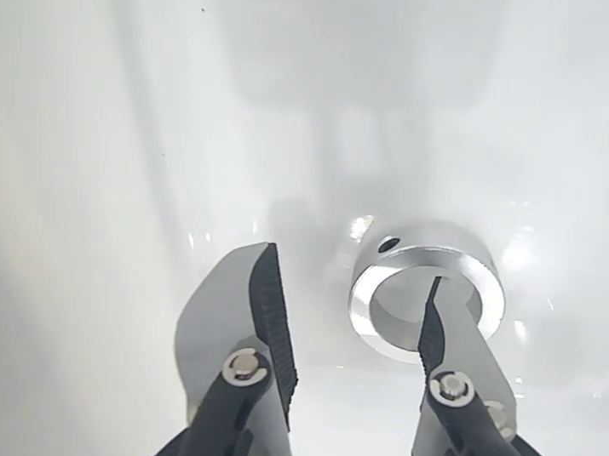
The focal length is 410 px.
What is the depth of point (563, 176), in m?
0.117
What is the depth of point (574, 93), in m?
0.104
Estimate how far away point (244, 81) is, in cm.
11.0
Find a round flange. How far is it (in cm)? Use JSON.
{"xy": [399, 263], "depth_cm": 12.1}
